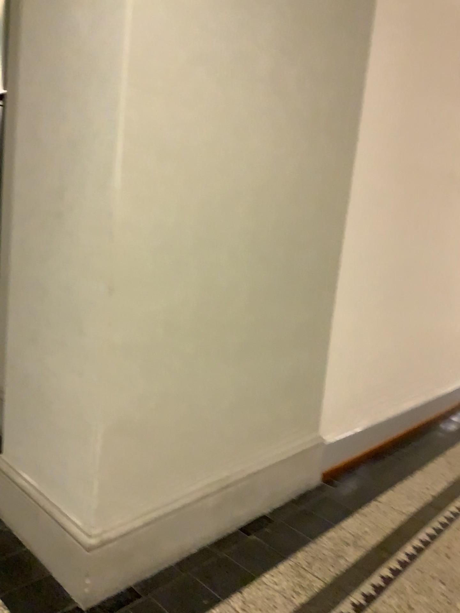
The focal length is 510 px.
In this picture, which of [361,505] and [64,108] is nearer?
[64,108]

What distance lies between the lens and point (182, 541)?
6.82ft

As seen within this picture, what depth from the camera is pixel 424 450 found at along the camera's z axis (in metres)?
3.57

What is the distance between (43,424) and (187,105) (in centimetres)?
137

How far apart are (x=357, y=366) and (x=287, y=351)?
755 millimetres

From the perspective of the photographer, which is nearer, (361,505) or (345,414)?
(361,505)

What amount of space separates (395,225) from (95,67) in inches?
78.4

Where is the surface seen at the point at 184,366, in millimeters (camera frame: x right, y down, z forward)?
(-172, 257, 1960)

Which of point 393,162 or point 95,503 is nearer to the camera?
point 95,503

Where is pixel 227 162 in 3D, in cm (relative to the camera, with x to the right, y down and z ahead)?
(-1, -52, 193)

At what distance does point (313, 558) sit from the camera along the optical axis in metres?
2.23

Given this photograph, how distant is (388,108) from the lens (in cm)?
275

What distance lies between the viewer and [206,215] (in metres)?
1.91

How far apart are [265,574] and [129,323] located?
1210 millimetres

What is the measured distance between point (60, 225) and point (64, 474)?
96 centimetres

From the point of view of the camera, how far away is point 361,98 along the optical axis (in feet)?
8.31

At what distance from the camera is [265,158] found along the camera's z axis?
82.3 inches

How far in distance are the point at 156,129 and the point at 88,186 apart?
1.08 ft

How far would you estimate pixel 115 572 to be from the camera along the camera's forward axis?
1.86 meters

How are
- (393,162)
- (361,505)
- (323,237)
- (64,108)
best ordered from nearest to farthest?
1. (64,108)
2. (323,237)
3. (361,505)
4. (393,162)

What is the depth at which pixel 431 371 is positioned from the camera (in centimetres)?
389

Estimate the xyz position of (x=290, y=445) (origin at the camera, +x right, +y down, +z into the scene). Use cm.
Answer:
(31, 75, 261)

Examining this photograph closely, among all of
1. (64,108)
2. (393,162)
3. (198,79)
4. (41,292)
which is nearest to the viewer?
(198,79)
